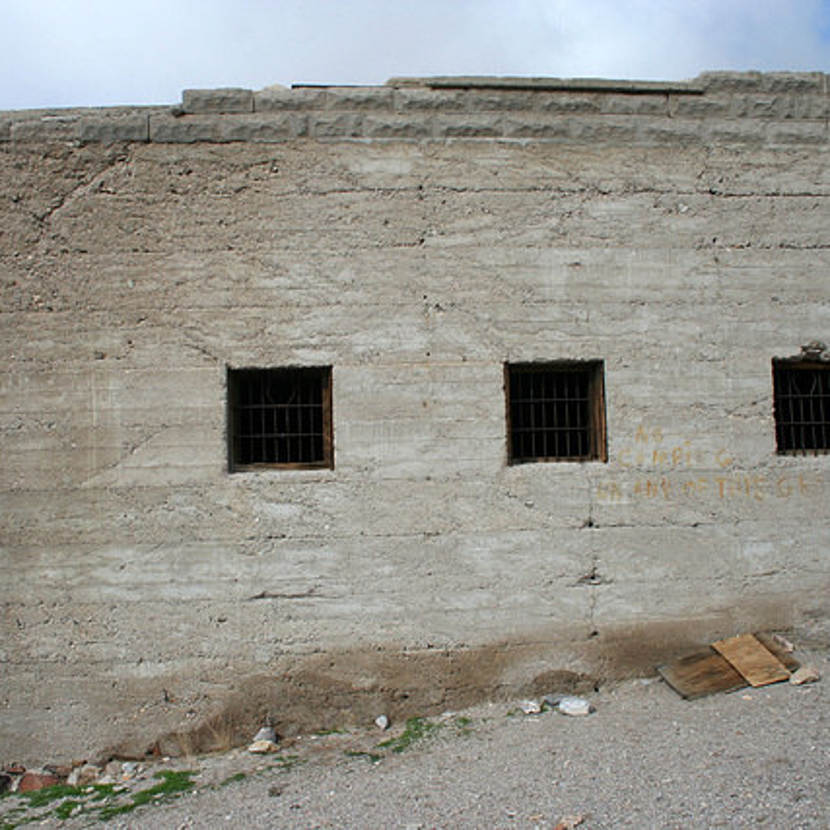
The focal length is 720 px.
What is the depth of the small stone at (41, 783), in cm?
487.9
